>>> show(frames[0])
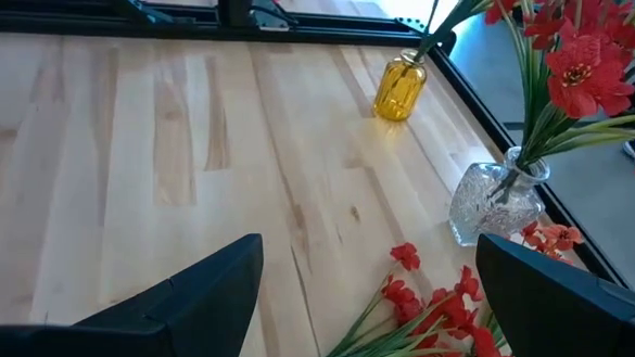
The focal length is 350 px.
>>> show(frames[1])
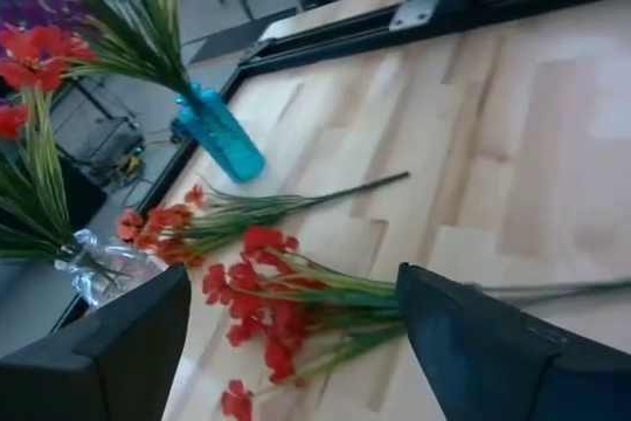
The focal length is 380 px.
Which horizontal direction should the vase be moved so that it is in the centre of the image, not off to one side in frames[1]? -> right
